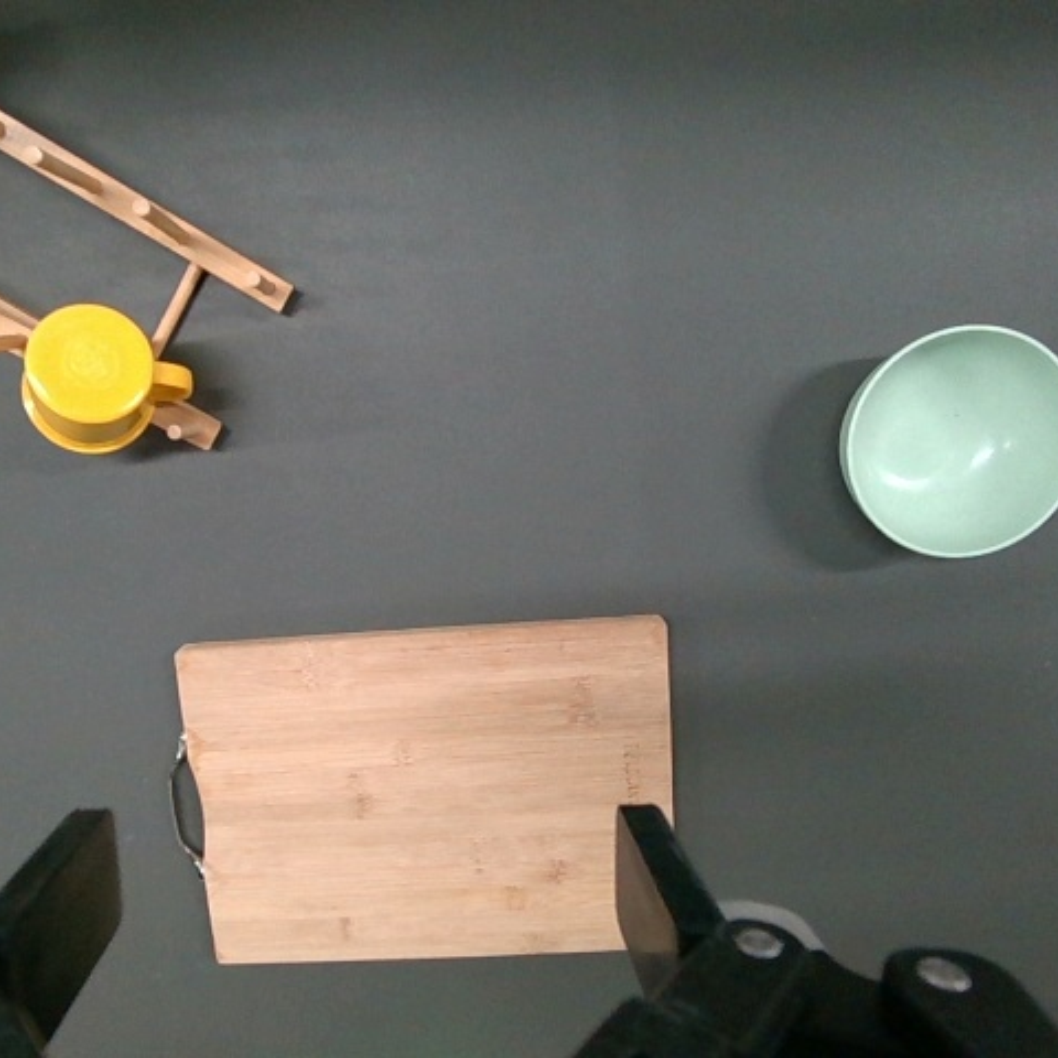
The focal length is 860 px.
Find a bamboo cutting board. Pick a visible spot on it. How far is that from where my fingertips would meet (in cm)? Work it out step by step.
Where the fingertips would meet: pixel (369, 861), depth ~ 16.4 cm
Bamboo cutting board: pixel (413, 792), depth ~ 58.8 cm
Ahead = object depth - fingertip depth = 58.8 - 16.4 = 42.4 cm
Right of the fingertips ~ 0.3 cm
Down from the fingertips ~ 11.3 cm
Distance = sqrt(ahead**2 + right**2 + down**2) = sqrt(42.4**2 + 0.3**2 + 11.3**2) = 43.9 cm
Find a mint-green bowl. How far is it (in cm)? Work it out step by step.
Position in the image: (962, 441)
Opposite edges: (903, 349), (1027, 534)
Apparent size = sqrt((1027 - 903)**2 + (534 - 349)**2) = 223 px
Actual size ~ 13.1 cm
Depth = focal length * actual size / apparent size = 860 * 13.1 / 223 = 50.5 cm
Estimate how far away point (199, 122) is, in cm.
53.8
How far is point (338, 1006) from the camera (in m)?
0.632
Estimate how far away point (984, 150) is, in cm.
51.7
